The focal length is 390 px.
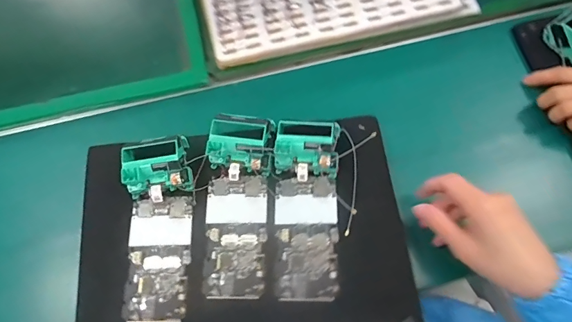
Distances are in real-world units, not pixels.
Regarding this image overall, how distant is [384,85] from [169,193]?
0.444 m

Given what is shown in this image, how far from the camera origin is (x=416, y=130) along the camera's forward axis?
70.7 centimetres

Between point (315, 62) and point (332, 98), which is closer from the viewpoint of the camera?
point (315, 62)

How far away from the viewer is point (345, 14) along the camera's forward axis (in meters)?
0.508

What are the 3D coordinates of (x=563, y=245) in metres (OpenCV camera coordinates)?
(0.420, 0.127, 0.592)

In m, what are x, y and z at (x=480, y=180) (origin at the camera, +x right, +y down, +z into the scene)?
(0.333, 0.032, 0.666)

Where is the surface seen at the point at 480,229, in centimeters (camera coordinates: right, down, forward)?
(18.0, 6.3, 36.1)

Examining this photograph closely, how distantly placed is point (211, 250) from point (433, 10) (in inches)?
15.76

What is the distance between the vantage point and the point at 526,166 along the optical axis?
0.608 meters

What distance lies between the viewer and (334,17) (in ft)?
1.652

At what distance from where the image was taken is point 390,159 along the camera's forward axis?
0.745 meters

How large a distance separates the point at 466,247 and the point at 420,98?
0.376 m

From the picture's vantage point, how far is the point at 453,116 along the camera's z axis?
65.9cm

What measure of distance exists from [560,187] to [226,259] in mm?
498

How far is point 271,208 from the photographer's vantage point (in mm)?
432

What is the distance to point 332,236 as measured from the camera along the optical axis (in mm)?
411

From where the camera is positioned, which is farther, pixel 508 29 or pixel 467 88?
pixel 467 88

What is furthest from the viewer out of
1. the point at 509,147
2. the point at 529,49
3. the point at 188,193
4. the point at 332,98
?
the point at 332,98

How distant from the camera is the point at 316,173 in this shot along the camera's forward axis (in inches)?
17.02

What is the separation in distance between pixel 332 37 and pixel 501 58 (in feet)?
0.857

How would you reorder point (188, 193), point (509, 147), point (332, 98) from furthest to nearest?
point (332, 98) → point (509, 147) → point (188, 193)

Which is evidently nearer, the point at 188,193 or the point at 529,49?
the point at 188,193

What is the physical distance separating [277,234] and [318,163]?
3.51 inches
